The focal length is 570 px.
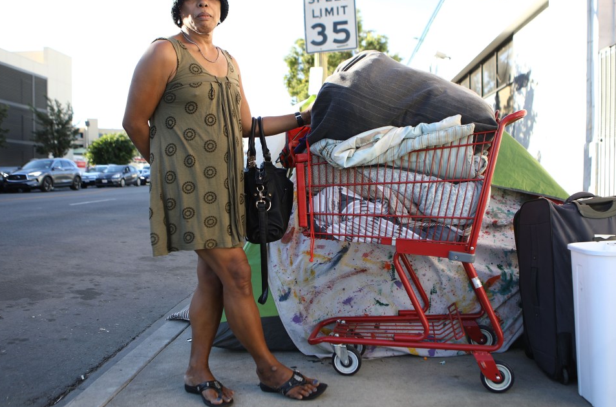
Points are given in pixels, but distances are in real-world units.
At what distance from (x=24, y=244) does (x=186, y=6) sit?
604 cm

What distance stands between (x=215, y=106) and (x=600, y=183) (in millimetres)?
5659

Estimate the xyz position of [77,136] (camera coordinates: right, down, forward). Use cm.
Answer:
(-1840, -534, 4561)

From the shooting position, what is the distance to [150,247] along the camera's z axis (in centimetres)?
797

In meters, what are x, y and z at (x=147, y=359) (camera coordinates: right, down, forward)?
(-0.91, 0.89, 3.26)

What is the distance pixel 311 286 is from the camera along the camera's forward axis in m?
3.35

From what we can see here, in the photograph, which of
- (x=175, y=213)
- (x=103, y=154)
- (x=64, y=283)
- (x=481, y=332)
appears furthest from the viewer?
(x=103, y=154)

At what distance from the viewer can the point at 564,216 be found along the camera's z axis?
2812 mm

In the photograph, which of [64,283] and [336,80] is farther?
[64,283]

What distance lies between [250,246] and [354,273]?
75 cm

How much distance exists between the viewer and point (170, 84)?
2579 millimetres

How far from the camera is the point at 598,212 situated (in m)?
2.84

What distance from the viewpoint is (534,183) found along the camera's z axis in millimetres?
3386

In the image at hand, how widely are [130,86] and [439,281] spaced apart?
200 centimetres

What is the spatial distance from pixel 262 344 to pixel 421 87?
1524 millimetres

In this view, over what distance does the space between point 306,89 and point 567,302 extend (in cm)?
1824

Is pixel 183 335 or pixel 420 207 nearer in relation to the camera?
pixel 420 207

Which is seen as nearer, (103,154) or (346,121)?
(346,121)

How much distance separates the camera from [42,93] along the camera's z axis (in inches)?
1915

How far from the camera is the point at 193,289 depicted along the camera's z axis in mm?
5470

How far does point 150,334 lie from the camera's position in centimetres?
380

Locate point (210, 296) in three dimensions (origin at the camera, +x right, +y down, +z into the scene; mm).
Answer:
(-485, 461, 2840)

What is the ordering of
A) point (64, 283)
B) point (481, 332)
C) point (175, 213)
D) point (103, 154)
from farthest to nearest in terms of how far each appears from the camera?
point (103, 154) → point (64, 283) → point (481, 332) → point (175, 213)
